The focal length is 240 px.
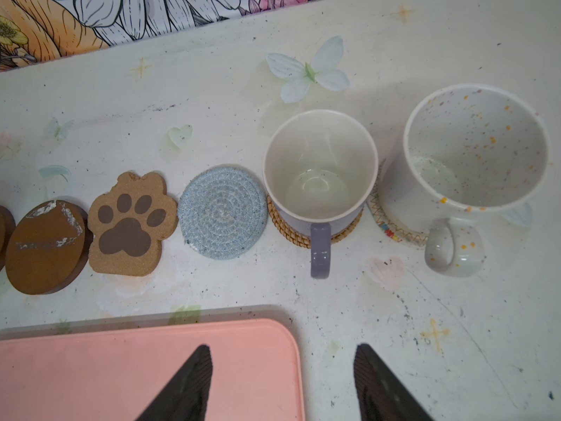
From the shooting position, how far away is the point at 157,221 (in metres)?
0.280

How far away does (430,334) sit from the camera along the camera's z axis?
21.7 centimetres

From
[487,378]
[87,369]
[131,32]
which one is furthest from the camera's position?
[131,32]

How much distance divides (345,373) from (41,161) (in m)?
0.466

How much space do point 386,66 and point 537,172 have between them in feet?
0.696

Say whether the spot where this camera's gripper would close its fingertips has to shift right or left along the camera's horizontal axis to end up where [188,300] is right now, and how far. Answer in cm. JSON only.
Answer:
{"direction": "left", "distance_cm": 10.3}

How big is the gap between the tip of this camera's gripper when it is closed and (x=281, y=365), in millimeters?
157

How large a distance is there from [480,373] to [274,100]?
34.4 centimetres

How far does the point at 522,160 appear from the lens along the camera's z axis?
0.540 ft

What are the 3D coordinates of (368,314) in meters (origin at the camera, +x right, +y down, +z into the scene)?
(0.087, 0.096, 0.228)

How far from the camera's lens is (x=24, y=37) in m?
0.388

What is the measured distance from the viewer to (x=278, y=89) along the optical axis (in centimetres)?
31.6

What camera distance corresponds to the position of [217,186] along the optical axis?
0.928ft

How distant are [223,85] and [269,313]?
0.281 metres

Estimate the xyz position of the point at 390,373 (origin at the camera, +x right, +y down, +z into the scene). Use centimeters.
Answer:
(3.6, 5.0, 7.4)

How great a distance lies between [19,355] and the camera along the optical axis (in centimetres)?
26.3

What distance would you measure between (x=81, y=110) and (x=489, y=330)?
55.9 centimetres

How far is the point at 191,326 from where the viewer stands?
0.235 metres

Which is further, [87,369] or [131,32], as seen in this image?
[131,32]

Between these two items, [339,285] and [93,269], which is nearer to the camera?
[339,285]

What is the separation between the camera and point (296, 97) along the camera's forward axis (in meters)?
0.309

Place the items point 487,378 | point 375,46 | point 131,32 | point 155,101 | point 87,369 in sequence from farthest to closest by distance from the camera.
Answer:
1. point 131,32
2. point 155,101
3. point 375,46
4. point 87,369
5. point 487,378

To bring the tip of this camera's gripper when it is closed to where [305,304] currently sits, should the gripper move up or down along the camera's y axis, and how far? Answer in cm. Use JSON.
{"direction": "down", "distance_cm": 3.6}

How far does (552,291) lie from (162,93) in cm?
49.1

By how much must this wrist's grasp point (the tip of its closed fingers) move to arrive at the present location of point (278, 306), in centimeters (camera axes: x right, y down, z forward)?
(-0.4, 3.9, 14.9)

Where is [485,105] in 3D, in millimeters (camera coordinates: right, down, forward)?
(151, -72, 175)

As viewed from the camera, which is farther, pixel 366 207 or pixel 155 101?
pixel 155 101
